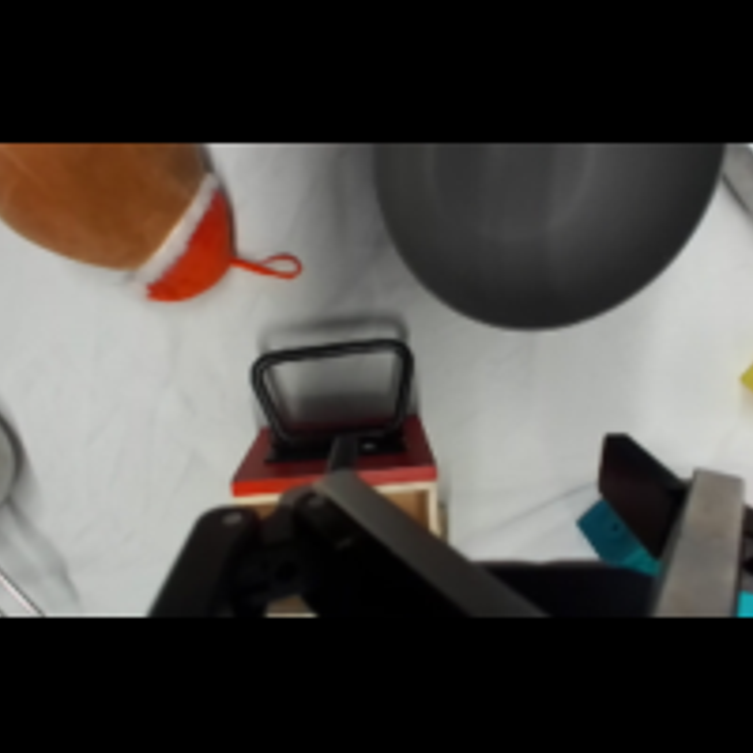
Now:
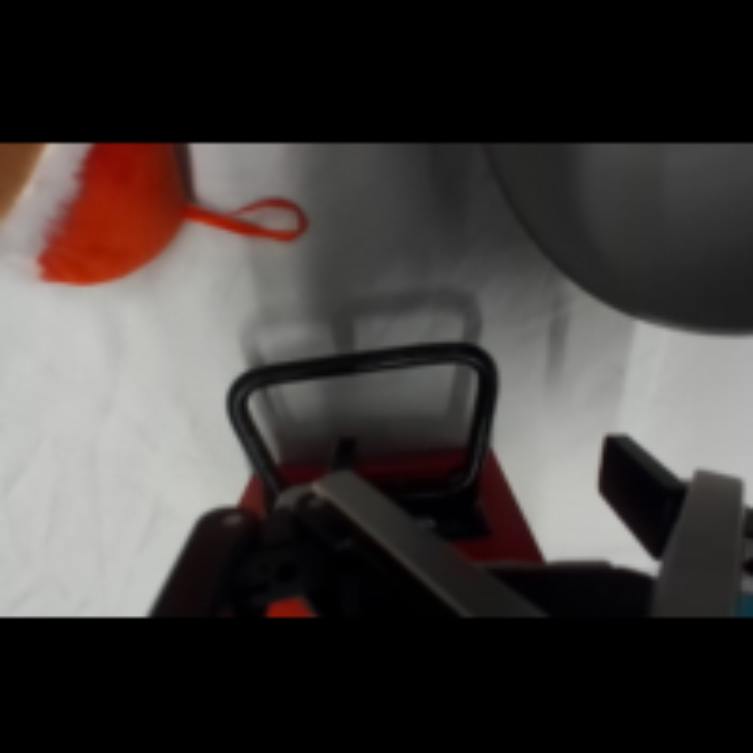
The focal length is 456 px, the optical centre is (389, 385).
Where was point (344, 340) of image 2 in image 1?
[323, 338]
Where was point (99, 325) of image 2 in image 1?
[169, 328]
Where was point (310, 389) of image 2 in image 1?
[301, 372]
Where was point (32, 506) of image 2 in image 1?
[104, 455]
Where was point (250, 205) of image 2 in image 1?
[268, 258]
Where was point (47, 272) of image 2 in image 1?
[151, 294]
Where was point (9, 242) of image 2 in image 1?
[138, 276]
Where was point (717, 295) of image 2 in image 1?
[522, 310]
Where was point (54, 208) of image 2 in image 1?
[173, 260]
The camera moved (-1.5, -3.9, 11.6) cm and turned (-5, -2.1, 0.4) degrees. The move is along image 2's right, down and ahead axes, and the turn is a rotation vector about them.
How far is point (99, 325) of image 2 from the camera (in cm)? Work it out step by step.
Same point in image 1: (169, 328)
Lens distortion: small
With the camera's turn undone = (169, 328) rotated by (5, 2.1, -0.4) degrees = (186, 290)
Disparity in x = 186 - 99 = 87 px
Pixels from centre = 186 - 389 = -203 px
Depth = (focal length * move right - pixels from centre * move ahead) / disparity = (456 * (-1.5) - (-203) * 11.6) / 87 = (-684 - (-2354.8)) / 87 = 1670.8 / 87 = 19.2 cm
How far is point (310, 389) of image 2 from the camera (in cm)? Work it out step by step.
Same point in image 1: (301, 372)
Lens distortion: small
With the camera's turn undone = (301, 372) rotated by (5, 2.1, -0.4) degrees = (318, 333)
Disparity in y = 333 - 389 = -56 px
Pixels from centre = 333 - 385 = -52 px
Depth = (focal length * move down - pixels from centre * move ahead) / disparity = (456 * (-3.9) - (-52) * 11.6) / (-56) = (-1778.4 - (-603.2)) / (-56) = -1175.2 / (-56) = 21.0 cm
